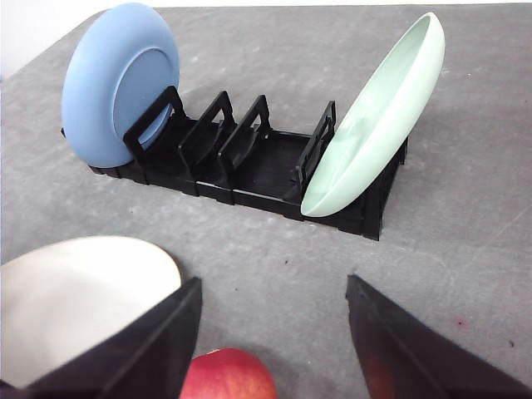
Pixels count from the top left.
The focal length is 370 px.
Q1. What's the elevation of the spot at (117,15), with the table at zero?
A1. 180mm.

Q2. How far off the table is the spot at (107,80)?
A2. 143mm.

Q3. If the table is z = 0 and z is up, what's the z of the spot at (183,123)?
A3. 17mm.

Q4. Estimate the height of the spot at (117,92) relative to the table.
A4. 124mm.

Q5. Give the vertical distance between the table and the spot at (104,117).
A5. 111mm.

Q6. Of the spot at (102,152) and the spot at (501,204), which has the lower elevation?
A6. The spot at (501,204).

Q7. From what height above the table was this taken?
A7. 318mm.

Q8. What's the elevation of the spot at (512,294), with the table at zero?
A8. 0mm.

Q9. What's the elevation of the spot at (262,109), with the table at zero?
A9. 58mm.

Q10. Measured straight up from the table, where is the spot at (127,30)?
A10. 166mm.

